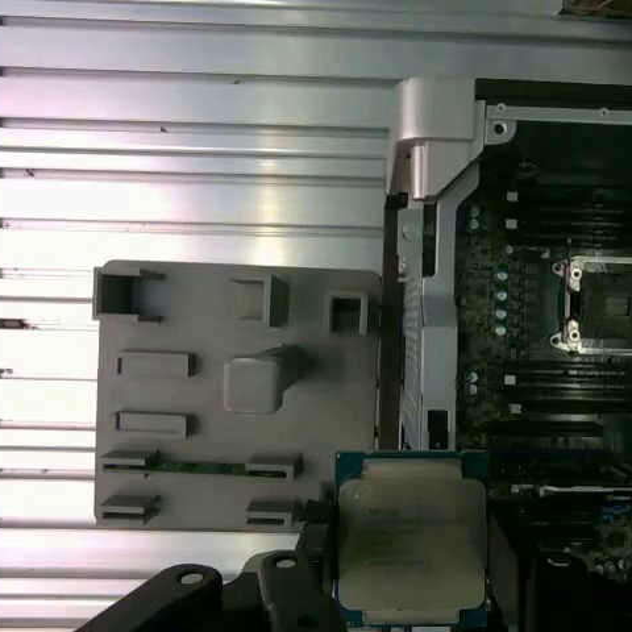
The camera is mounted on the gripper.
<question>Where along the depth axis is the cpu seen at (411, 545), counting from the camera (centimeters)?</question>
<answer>~14.5 cm.</answer>
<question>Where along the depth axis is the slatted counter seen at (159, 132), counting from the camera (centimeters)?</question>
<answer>~40.8 cm.</answer>
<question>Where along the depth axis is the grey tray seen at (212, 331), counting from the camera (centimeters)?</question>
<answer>~40.5 cm.</answer>
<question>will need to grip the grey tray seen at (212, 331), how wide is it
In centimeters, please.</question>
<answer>~21.7 cm.</answer>
